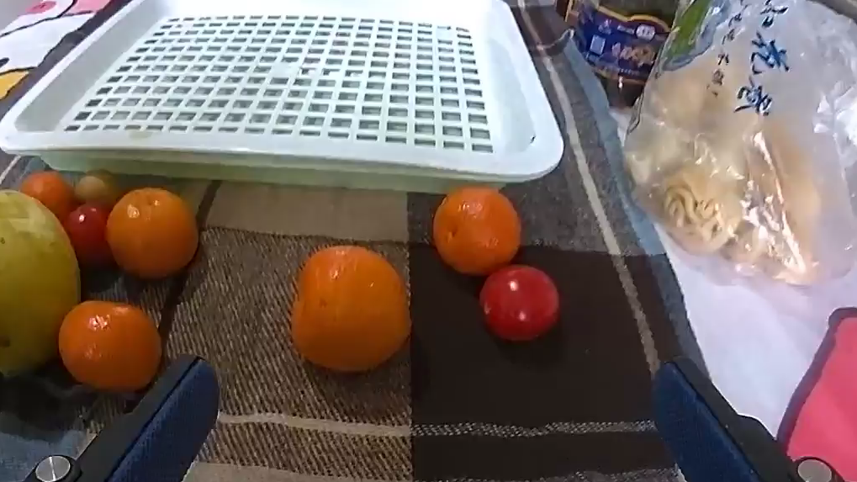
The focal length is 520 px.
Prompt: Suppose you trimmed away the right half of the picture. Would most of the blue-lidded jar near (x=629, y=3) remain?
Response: No.

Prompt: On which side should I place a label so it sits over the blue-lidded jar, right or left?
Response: Right.

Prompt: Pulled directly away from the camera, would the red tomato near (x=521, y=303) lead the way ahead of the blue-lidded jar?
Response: No.

